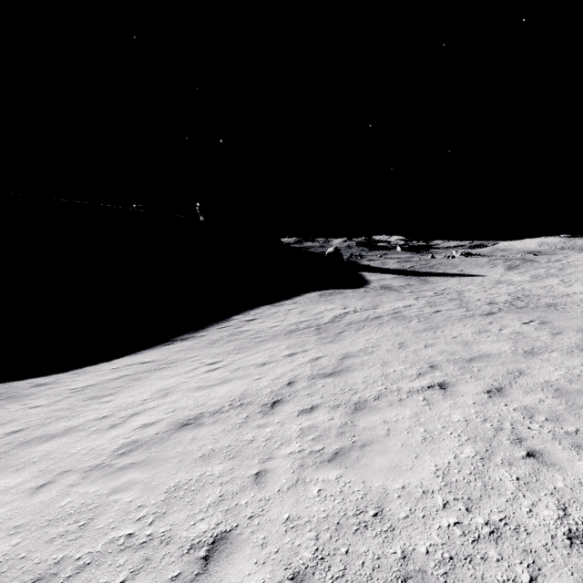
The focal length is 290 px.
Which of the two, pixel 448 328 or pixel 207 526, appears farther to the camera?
pixel 448 328

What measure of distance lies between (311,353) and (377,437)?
6.53 meters

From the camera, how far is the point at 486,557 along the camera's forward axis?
2918 millimetres

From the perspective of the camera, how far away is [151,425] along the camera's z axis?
7434 mm

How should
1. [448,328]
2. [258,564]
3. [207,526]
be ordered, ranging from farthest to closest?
[448,328], [207,526], [258,564]

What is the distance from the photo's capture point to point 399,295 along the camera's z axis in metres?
26.3

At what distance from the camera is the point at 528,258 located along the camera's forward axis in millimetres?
48906

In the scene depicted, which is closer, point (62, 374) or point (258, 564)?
point (258, 564)

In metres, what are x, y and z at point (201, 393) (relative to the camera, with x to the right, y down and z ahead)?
(-2.83, 3.23, 9.18)

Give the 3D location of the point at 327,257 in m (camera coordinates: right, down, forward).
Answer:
(9.14, -8.68, 74.06)

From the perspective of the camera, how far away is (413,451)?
481 cm

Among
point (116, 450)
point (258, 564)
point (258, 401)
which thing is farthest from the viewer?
point (258, 401)

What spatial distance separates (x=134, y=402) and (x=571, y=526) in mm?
10214

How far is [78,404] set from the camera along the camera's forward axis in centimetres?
978

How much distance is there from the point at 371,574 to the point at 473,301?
64.0ft

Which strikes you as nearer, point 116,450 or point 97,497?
point 97,497

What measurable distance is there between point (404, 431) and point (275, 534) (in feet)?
9.84

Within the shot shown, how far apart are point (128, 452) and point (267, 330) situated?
11788 mm

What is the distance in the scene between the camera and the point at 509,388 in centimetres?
649

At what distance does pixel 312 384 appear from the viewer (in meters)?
8.52

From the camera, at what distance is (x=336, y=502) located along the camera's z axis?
13.0ft

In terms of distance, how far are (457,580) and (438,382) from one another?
5.03m

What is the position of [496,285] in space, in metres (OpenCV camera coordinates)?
(20.34, -0.59, 28.86)
